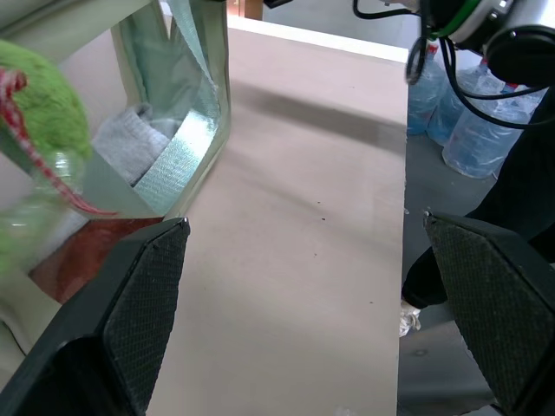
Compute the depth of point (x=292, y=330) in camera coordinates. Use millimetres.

206 mm

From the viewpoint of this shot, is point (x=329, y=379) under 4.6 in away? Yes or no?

no

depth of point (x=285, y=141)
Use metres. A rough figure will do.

0.36 m

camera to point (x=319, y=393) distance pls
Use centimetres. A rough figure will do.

18 cm

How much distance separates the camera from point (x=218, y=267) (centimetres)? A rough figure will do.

23 cm

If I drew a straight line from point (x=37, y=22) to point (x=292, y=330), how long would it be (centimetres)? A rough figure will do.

19 cm

